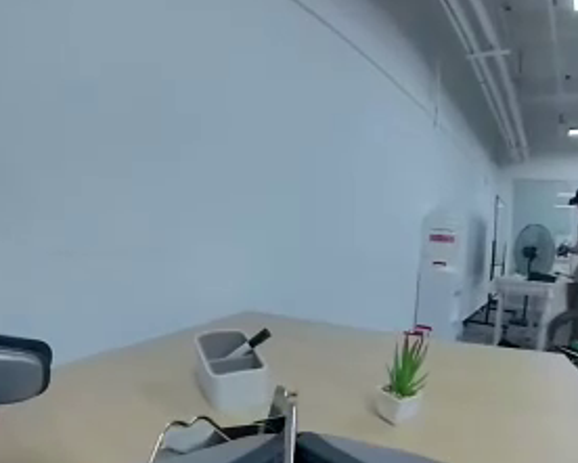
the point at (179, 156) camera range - 38.9 in
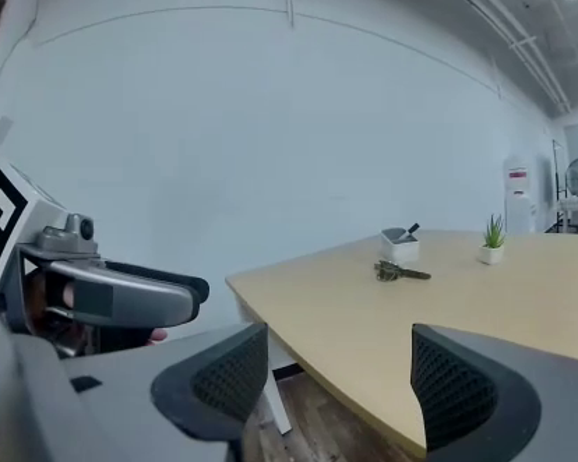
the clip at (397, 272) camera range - 18.0 in
